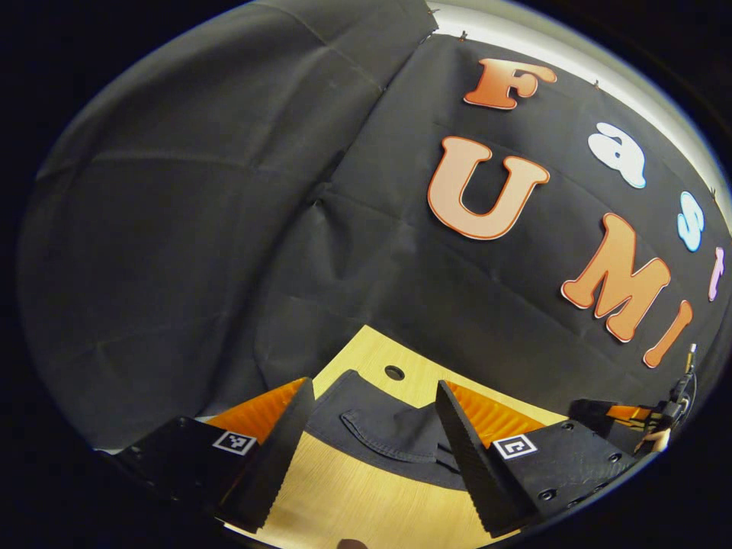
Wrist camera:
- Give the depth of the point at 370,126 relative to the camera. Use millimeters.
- 628 mm
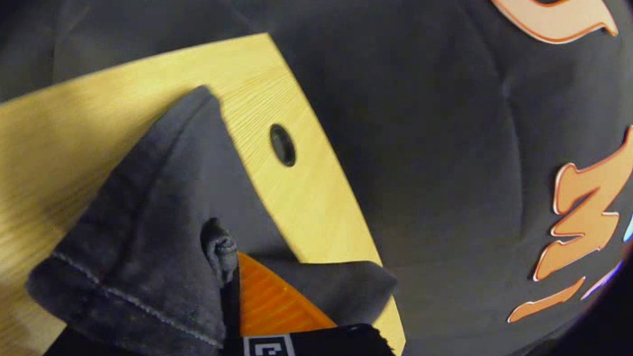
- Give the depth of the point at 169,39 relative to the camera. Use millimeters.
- 450 mm
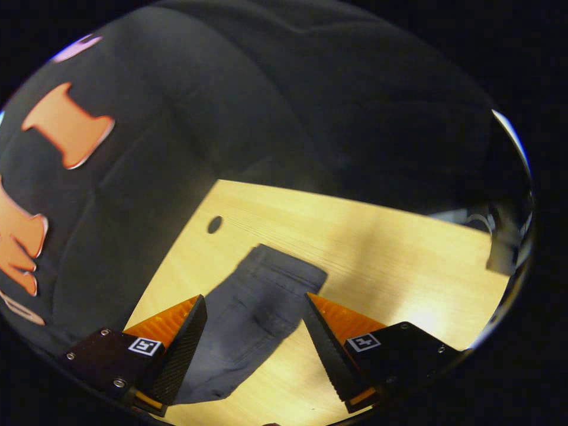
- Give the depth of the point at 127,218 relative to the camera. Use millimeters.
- 395 mm
